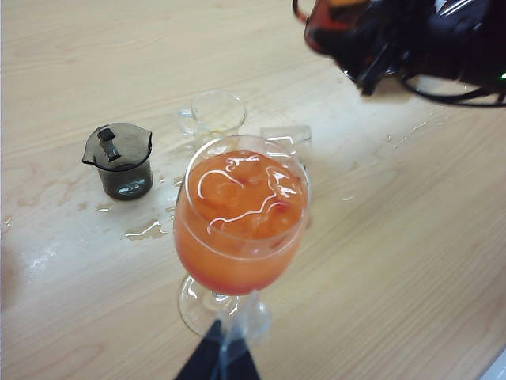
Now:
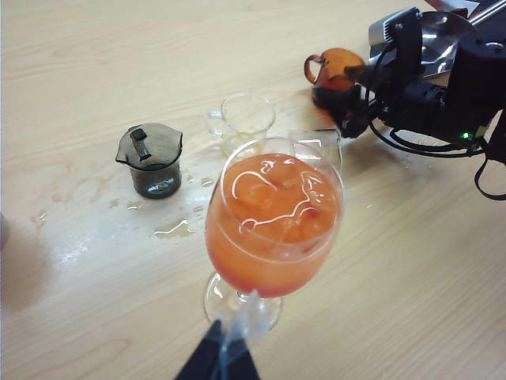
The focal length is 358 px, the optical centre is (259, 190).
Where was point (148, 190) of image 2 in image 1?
[118, 191]
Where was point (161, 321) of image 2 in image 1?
[135, 324]
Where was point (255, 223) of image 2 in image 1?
[223, 222]
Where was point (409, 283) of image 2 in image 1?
[381, 275]
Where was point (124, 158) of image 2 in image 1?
[91, 160]
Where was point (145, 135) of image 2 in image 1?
[114, 135]
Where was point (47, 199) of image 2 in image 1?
[11, 203]
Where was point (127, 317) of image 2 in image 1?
[99, 322]
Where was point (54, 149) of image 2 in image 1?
[18, 152]
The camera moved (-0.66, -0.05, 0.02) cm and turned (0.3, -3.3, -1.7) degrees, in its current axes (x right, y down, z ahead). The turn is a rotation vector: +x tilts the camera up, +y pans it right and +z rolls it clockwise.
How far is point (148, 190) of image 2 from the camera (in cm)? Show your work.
In image 1: (118, 191)
Lens distortion: small
Without the rotation = (118, 191) rotated by (-0.3, 3.3, 1.7) degrees = (141, 189)
Shift in x = 141 - 148 = -7 px, too small to triangulate
Estimated depth ≈ 37.9 cm
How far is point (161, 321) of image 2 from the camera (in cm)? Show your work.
In image 1: (135, 324)
Lens distortion: small
Without the rotation = (135, 324) rotated by (-0.3, 3.3, 1.7) degrees = (154, 320)
Shift in x = 154 - 161 = -7 px, too small to triangulate
Estimated depth ≈ 32.6 cm
